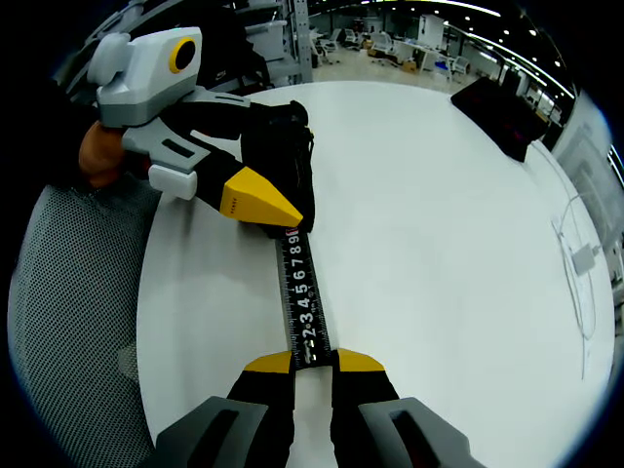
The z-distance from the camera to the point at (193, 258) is 16.7 cm.
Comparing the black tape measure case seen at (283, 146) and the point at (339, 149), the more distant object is the point at (339, 149).
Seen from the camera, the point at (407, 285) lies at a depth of 14.5 cm.
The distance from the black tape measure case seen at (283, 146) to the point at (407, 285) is 13.3 cm.
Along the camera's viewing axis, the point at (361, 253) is 15.9 cm out.
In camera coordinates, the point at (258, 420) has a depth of 4.5 cm.
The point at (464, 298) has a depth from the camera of 13.5 cm.
